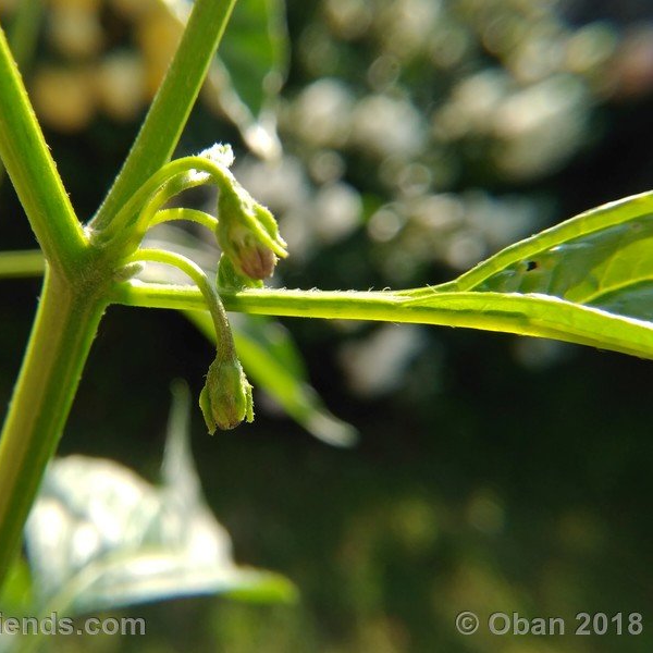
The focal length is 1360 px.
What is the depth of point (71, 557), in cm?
16.9
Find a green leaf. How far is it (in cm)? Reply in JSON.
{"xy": [134, 536], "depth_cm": 18.0}
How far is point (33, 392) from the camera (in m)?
0.11
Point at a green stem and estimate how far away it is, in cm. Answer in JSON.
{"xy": [25, 447], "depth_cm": 11.0}
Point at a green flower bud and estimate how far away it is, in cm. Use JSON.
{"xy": [248, 234], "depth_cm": 10.2}
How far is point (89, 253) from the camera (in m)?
0.10
